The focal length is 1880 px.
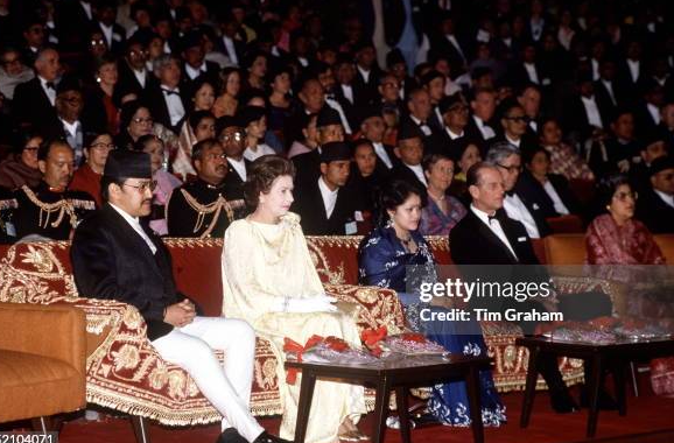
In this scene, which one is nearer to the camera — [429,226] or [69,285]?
[69,285]

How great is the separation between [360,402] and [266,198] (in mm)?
1183

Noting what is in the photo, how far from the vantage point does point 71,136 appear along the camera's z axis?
1453cm

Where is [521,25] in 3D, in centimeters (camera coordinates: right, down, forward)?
(236, -251, 2405)

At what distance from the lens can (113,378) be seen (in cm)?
878

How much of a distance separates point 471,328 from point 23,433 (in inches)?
125

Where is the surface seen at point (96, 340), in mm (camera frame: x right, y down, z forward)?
(-1118, 555, 8749)

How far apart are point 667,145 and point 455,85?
2735 mm

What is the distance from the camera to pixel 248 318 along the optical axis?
9825mm

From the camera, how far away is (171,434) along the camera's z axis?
10087 millimetres

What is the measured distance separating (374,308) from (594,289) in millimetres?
2242

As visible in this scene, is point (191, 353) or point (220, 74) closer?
point (191, 353)

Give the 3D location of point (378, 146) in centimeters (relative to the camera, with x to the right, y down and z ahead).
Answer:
(37, -67, 1668)

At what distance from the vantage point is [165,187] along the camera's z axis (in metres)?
13.3

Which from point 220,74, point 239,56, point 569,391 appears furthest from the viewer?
point 239,56

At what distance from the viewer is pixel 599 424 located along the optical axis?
10.5 m

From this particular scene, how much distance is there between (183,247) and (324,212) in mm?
3207

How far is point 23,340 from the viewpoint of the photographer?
852cm

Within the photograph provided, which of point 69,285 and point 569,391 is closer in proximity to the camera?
point 69,285

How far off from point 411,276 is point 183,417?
2281 mm

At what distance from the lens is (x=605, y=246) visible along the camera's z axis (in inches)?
508

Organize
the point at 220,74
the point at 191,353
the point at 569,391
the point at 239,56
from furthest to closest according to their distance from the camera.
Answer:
1. the point at 239,56
2. the point at 220,74
3. the point at 569,391
4. the point at 191,353

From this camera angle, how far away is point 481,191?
1149cm
